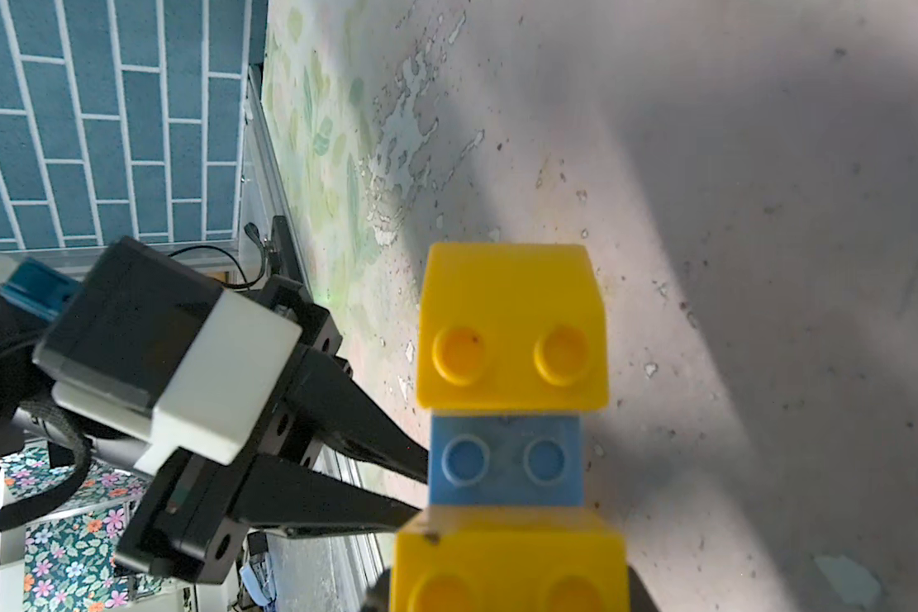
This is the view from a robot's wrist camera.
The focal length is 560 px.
Input: What is the separation between the fingertips and the yellow brick at column 506, row 584? [mm] Leave out the unit.
Output: 25
